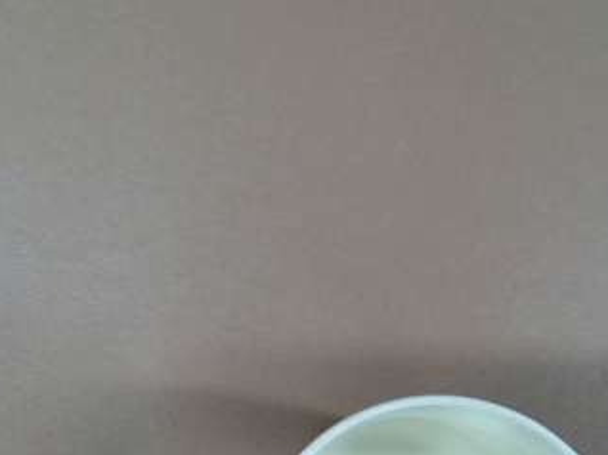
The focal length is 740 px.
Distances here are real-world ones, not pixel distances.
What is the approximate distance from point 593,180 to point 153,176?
0.142 metres

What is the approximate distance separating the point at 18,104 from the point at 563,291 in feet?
0.604

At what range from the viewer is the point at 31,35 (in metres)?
0.242

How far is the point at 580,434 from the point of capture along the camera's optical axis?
23.3 cm

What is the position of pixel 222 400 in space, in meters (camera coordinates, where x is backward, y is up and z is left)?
(-0.229, -0.055, 0.026)

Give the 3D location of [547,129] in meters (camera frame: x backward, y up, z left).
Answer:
(-0.246, 0.032, -0.080)

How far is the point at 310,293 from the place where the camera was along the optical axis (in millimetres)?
235

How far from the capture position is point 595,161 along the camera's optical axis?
0.246m

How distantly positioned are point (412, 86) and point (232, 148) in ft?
0.201

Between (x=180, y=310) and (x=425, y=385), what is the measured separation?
0.267 ft

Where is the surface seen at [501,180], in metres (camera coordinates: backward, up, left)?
(-0.243, 0.015, -0.064)

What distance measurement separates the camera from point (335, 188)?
0.240 m

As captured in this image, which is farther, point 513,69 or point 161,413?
point 513,69

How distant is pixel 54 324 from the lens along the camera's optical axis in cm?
23.0

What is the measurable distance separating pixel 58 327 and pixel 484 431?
13.5 cm

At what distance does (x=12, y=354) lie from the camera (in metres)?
0.228

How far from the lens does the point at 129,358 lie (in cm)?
23.0

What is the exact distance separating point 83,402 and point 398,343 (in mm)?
101

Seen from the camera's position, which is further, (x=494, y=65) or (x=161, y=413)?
(x=494, y=65)

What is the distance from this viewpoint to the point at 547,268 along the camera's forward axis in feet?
0.788
